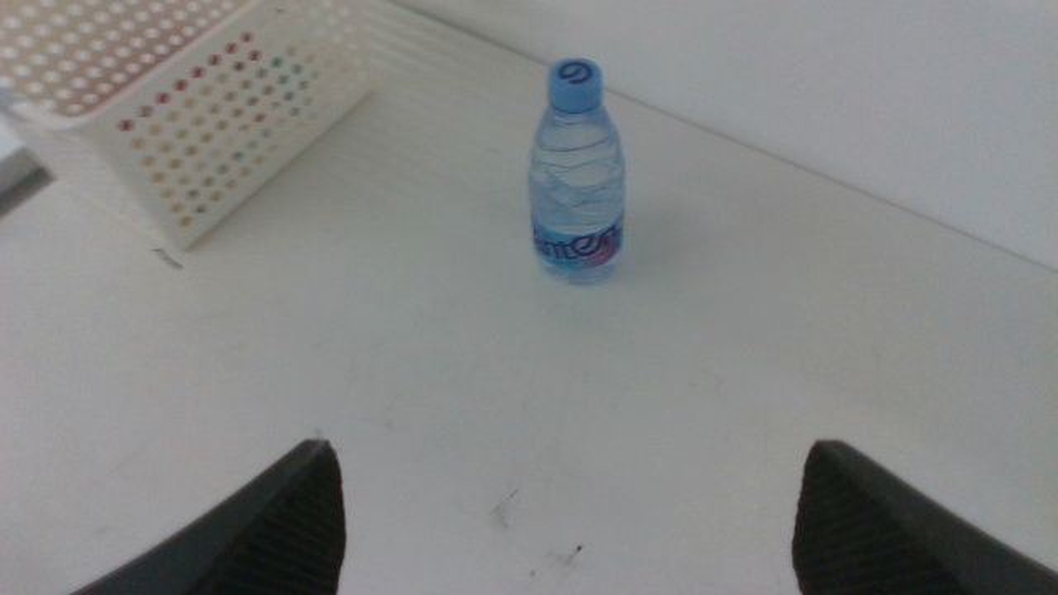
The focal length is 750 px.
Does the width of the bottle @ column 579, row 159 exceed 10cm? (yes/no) No.
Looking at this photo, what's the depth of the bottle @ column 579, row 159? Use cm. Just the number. 45.2
